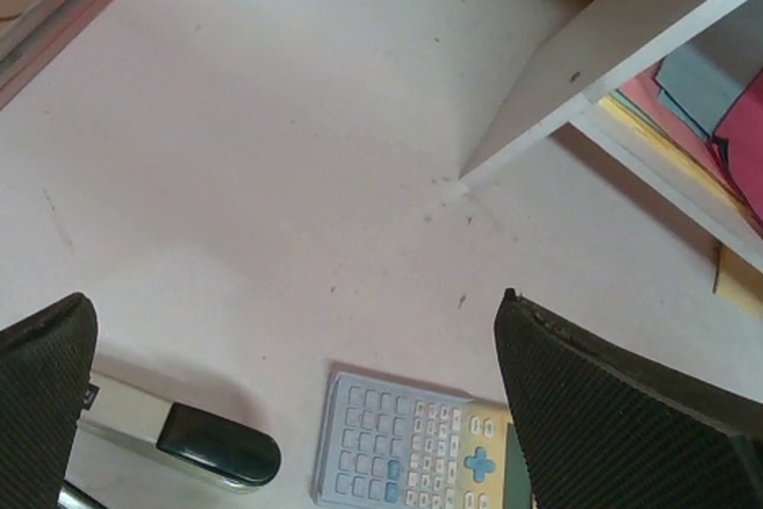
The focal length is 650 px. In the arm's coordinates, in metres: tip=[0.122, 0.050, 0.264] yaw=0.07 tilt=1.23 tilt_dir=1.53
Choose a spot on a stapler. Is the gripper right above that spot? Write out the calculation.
Stapler: at (179, 436)
Spot straight below the gripper: (174, 396)
Error right in the image ≈ -0.002 m
Error up in the image ≈ -0.024 m
Image right, in the arm's axes = (cos(yaw), sin(yaw)) = (cos(0.07), sin(0.07)) = (0.998, 0.070)
Image up, in the arm's axes = (-sin(yaw), cos(yaw)) = (-0.070, 0.998)
Move = error right × image right + error up × image up = -0.002 × (0.998, 0.070) + (-0.024) × (-0.070, 0.998) = (0.000, -0.024) m
New position = tip + move = (0.122, 0.050) + (0.000, -0.024) = (0.122, 0.026) m
Distance to move = √(0.000² + (-0.024)²) = 0.024 m
Lined up (within 0.02 m)? 0.024 ≥ 0.02, so no
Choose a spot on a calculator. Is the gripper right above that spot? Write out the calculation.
Calculator: at (433, 454)
Spot straight below the gripper: (174, 396)
Error right in the image ≈ 0.160 m
Error up in the image ≈ -0.033 m
Image right, in the arm's axes = (cos(yaw), sin(yaw)) = (cos(0.07), sin(0.07)) = (0.998, 0.070)
Image up, in the arm's axes = (-sin(yaw), cos(yaw)) = (-0.070, 0.998)
Move = error right × image right + error up × image up = 0.160 × (0.998, 0.070) + (-0.033) × (-0.070, 0.998) = (0.162, -0.022) m
New position = tip + move = (0.122, 0.050) + (0.162, -0.022) = (0.284, 0.028) m
Distance to move = √(0.162² + (-0.022)²) = 0.163 m
Lined up (within 0.02 m)? 0.163 ≥ 0.02, so no
